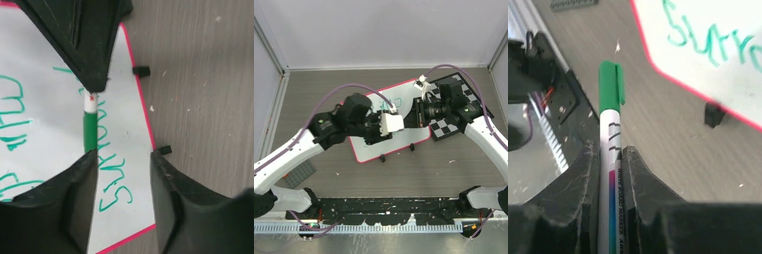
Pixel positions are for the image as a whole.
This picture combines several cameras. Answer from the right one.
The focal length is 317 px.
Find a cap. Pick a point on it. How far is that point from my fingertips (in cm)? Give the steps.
Where the fingertips would meet: at (612, 151), depth ≈ 14.9 cm
Cap: at (610, 79), depth ≈ 17.1 cm
Forward = object depth − fingertip depth = 17.1 − 14.9 = 2.2 cm
Right of the fingertips ≈ -0.1 cm
Down from the fingertips ≈ -3.6 cm
Total distance = √(forward² + right² + down²) = √(2.2² + (-0.1)² + (-3.6)²) = 4.2 cm
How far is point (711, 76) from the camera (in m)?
0.319
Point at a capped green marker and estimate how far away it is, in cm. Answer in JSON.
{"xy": [610, 125], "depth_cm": 14.8}
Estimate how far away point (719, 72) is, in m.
0.305
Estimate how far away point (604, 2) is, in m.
0.522
